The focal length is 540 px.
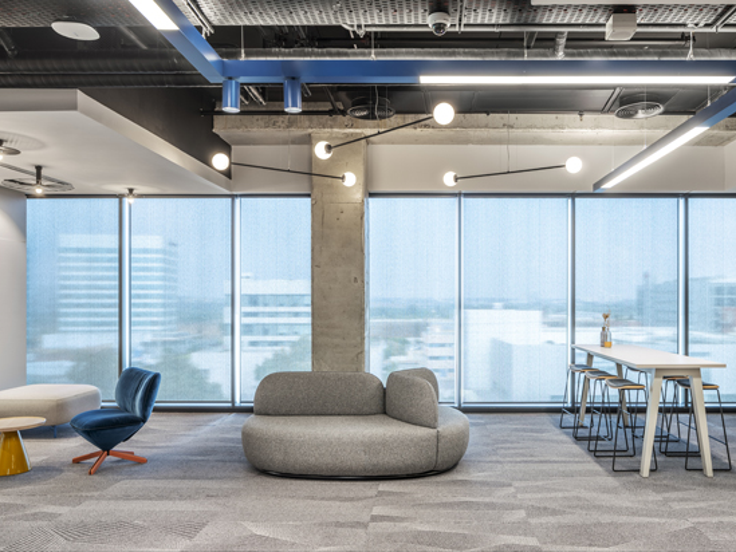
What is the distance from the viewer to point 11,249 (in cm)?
679

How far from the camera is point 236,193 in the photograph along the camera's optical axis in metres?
7.24

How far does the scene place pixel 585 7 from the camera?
9.88ft

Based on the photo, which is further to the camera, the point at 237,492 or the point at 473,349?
the point at 473,349

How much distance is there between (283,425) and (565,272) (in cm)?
448

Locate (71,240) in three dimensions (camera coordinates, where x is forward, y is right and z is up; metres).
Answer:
(7.26, -4.01, 0.48)

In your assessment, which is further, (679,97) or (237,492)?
(679,97)

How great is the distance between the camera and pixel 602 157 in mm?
7267

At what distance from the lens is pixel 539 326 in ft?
23.8

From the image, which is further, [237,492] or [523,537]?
[237,492]

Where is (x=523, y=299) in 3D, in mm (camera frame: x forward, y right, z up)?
(7273, 2055, -310)

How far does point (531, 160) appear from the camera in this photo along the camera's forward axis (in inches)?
287

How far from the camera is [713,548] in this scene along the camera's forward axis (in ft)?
10.7

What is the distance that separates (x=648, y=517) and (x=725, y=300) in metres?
4.74

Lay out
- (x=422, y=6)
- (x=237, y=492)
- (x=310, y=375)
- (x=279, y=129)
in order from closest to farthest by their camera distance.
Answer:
(x=422, y=6)
(x=237, y=492)
(x=310, y=375)
(x=279, y=129)

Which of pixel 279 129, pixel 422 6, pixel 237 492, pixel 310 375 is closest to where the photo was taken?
pixel 422 6

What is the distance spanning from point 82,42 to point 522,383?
6.16m

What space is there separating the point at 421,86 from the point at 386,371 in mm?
3657

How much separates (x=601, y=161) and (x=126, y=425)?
6415 millimetres

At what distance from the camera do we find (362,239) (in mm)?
6770

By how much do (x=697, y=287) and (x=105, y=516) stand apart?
7.24 m

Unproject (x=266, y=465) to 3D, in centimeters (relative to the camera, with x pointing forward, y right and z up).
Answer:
(443, -83, -155)

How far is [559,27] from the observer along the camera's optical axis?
3.27 m
